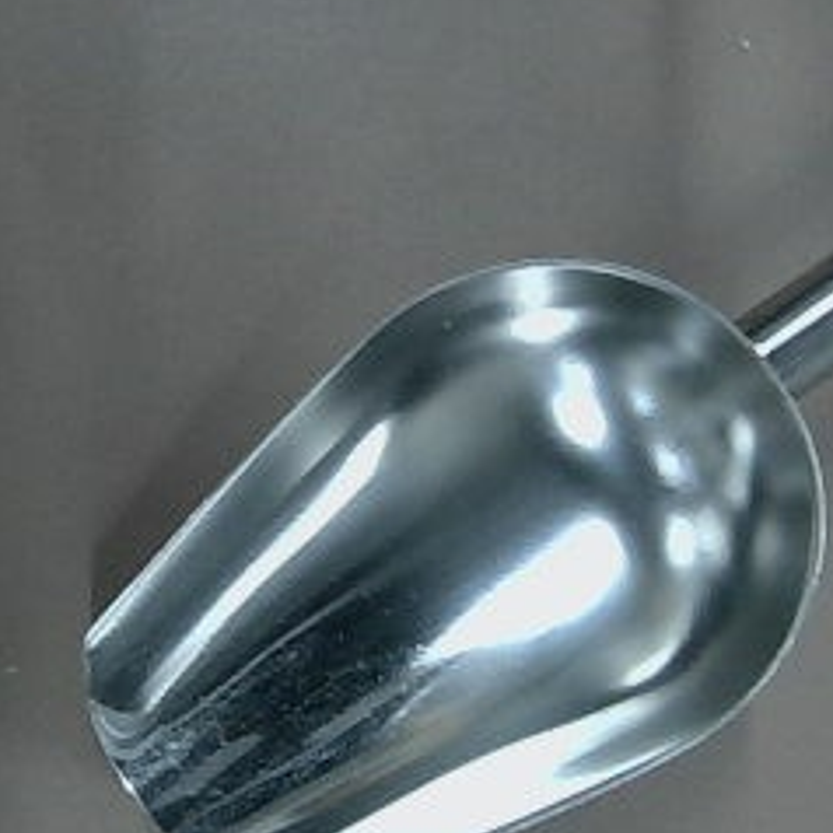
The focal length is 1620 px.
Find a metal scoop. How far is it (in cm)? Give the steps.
Location: (516, 558)
Opposite edges: (589, 268), (782, 653)
Size in the image = √((782 - 589)² + (653 - 268)²) = 431 px
Real size ≈ 7.9 cm
Distance from the camera = focal length · real size / size in the image = 1620 · 7.9 / 431 = 29.7 cm
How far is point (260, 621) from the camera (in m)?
0.321
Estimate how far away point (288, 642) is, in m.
0.321
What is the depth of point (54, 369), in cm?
33.8
